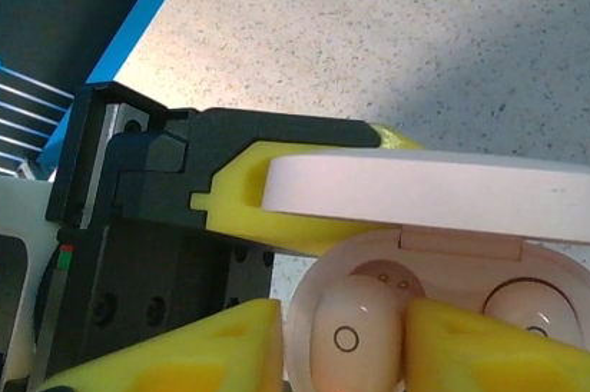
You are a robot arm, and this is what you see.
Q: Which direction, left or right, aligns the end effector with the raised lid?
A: right
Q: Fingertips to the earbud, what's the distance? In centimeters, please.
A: about 0.7 cm
